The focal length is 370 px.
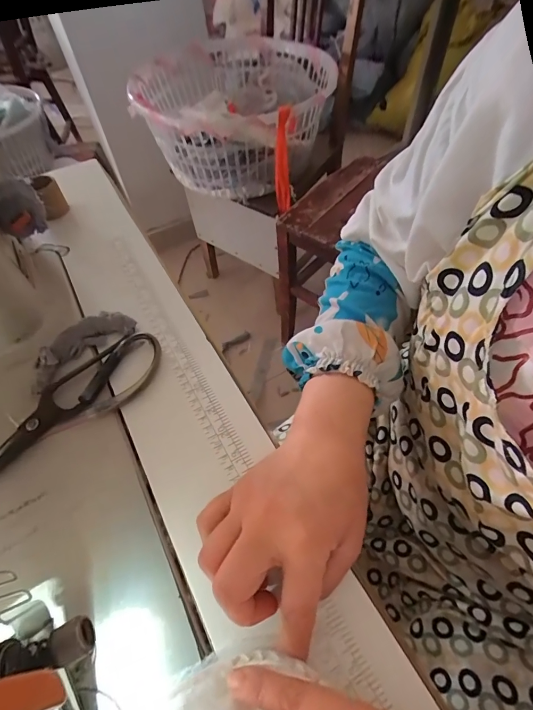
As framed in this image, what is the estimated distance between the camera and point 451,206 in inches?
9.67

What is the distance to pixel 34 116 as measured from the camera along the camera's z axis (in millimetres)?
1310

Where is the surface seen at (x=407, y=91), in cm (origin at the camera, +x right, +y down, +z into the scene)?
(65.0, -122.1, 173.2)

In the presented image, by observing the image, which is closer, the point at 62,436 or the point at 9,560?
the point at 9,560

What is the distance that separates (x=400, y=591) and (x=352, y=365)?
12.53 inches

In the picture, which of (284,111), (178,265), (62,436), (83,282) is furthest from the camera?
(178,265)

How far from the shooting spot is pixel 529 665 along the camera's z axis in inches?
13.21

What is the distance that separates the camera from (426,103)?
1664 mm

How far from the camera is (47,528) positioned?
274 millimetres

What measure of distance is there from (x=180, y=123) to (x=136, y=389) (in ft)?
2.343

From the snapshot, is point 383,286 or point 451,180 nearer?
point 451,180

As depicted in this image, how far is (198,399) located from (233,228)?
0.919 meters

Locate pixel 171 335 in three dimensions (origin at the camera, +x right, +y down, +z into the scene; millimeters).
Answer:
(-95, -19, 375)

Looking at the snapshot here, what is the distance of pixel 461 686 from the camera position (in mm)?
346

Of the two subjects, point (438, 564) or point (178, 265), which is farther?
point (178, 265)

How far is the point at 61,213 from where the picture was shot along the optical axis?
0.504 m

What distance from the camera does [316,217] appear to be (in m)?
0.853

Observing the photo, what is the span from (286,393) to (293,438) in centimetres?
88.4

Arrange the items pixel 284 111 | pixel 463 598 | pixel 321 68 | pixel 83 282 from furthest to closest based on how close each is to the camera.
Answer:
pixel 321 68 > pixel 284 111 > pixel 83 282 > pixel 463 598

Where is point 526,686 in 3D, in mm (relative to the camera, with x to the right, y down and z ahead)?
(229, 292, 330)

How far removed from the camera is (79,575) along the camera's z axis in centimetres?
25.5

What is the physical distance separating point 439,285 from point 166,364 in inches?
9.54

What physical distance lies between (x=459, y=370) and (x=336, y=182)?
82.5 cm
